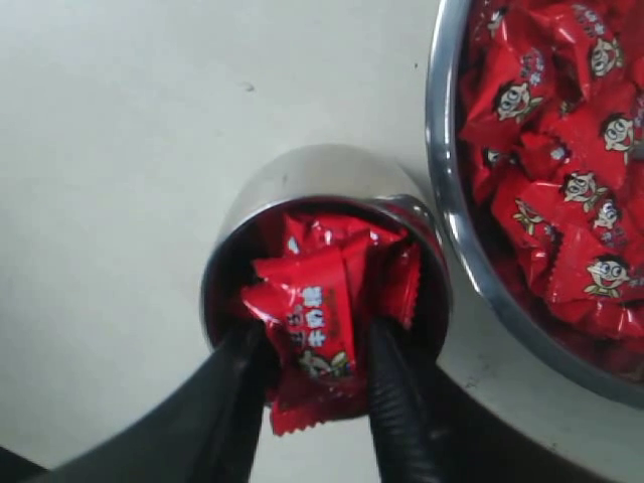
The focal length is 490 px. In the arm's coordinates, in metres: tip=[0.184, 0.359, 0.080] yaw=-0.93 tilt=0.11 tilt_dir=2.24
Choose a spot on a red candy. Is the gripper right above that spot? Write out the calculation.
Red candy: pixel (314, 327)
Spot straight below the gripper: (318, 351)
Offset right in the picture ≈ -0.001 m
Offset up in the picture ≈ 0.007 m
Picture right, in the arm's axes = (cos(yaw), sin(yaw)) = (cos(-0.93), sin(-0.93)) = (0.598, -0.802)
Picture up, in the arm's axes = (-sin(yaw), cos(yaw)) = (0.802, 0.598)
Move = offset right * picture right + offset up * picture up = -0.001 * (0.598, -0.802) + 0.007 * (0.802, 0.598) = (0.005, 0.005) m
Target = tip + move = (0.184, 0.359) + (0.005, 0.005) = (0.189, 0.364) m
Distance to move = sqrt(0.005^2 + 0.005^2) = 0.007 m
Lined up (within 0.02 m)? 0.007 < 0.02, so yes
